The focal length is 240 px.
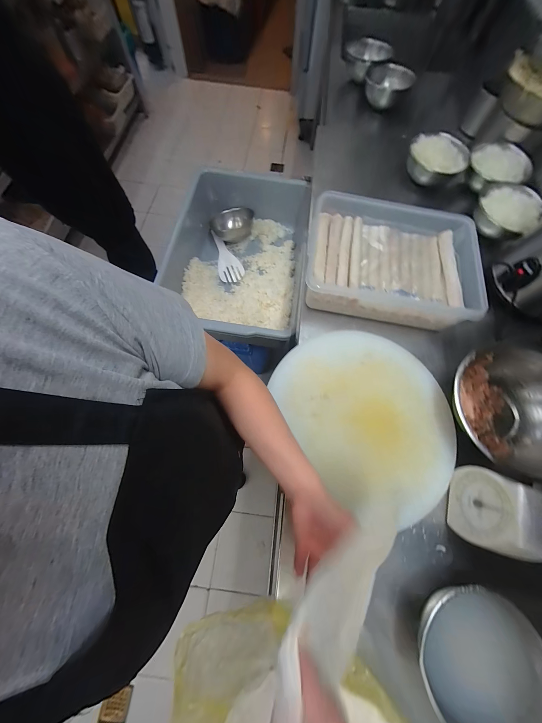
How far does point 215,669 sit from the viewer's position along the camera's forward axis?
34.8 cm

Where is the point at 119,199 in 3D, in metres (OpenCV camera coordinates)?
(-0.626, -0.671, 0.986)

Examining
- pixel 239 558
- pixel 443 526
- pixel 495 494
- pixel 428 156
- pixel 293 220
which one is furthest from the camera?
pixel 239 558

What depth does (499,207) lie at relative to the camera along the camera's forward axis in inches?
23.75

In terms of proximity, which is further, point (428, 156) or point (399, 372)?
point (428, 156)

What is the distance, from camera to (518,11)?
0.822 m

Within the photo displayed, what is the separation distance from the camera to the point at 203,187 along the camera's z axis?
0.854m

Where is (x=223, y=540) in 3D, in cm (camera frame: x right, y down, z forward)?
(-21.7, 81.7, 108.8)

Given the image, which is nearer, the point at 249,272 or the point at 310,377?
the point at 310,377

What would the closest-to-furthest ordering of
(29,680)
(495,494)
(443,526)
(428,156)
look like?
1. (29,680)
2. (495,494)
3. (443,526)
4. (428,156)

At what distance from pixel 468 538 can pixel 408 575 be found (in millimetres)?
114

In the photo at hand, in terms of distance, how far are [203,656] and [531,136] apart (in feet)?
4.615

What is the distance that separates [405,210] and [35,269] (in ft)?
2.208

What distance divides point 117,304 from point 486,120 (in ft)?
4.023

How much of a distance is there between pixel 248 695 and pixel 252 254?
1.053m

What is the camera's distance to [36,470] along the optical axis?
13.3 centimetres

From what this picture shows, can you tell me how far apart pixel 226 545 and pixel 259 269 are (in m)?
1.205

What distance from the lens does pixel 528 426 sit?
0.447 meters

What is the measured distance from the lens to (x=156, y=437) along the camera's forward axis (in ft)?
0.637

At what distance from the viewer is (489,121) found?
2.442ft

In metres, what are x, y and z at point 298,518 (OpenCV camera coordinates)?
(0.036, 0.212, 0.322)

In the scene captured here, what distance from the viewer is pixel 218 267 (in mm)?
886

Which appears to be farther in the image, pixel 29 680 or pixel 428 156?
pixel 428 156
